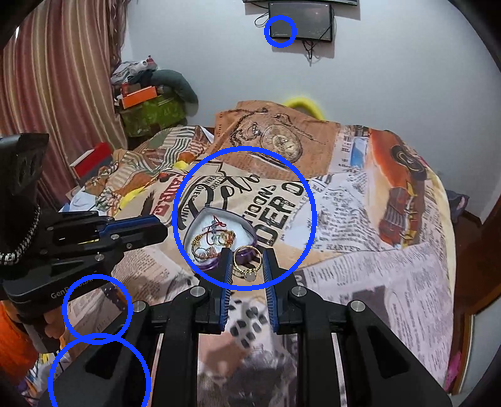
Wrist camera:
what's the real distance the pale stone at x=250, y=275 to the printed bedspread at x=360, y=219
About 19.7cm.
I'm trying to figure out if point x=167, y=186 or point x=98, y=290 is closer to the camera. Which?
Point x=98, y=290.
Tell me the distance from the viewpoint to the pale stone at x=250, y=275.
About 24.4cm.
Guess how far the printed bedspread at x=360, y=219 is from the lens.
About 27.5cm.
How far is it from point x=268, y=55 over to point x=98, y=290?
About 146.7cm.
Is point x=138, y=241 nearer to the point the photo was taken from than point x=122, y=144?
Yes.
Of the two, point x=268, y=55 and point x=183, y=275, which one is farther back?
Point x=268, y=55.
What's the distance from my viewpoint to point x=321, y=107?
About 113.3cm.
